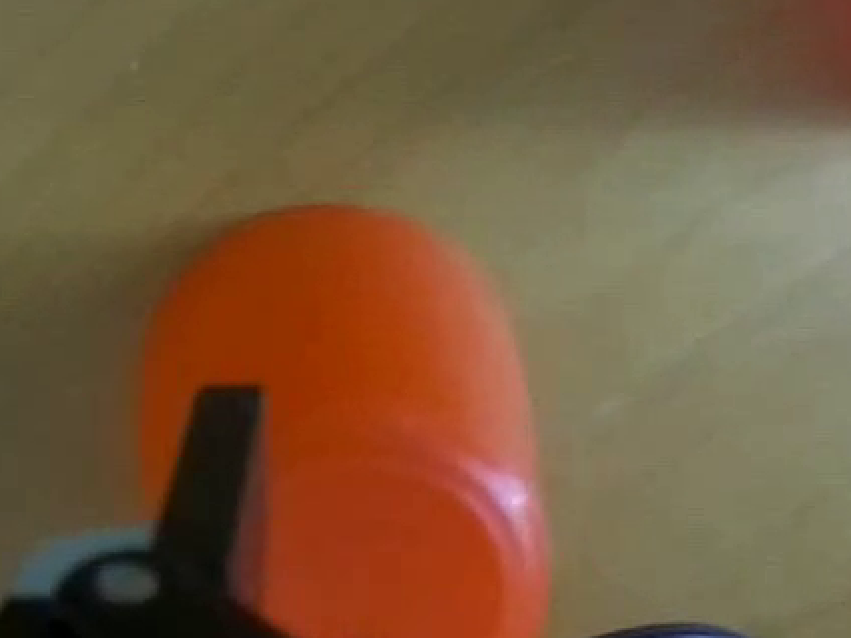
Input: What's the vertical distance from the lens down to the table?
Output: 26.9 cm
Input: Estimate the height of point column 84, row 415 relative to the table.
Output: 0.0 cm
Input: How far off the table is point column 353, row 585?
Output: 8.5 cm
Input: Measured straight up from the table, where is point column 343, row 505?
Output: 8.5 cm
